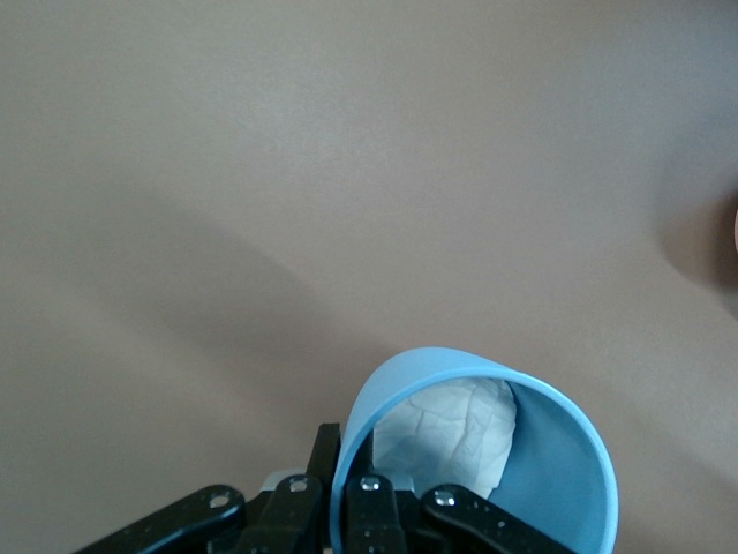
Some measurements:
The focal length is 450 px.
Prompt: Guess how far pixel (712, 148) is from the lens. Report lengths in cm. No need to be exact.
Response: Roughly 31 cm.

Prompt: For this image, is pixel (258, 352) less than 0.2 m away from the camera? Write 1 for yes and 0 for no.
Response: 0

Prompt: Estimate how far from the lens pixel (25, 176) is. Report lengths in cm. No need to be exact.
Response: Roughly 27 cm.

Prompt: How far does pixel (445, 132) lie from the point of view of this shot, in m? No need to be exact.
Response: Roughly 0.30 m.

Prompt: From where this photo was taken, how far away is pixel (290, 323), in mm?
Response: Roughly 297 mm.

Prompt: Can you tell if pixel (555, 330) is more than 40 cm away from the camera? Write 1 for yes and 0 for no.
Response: 0

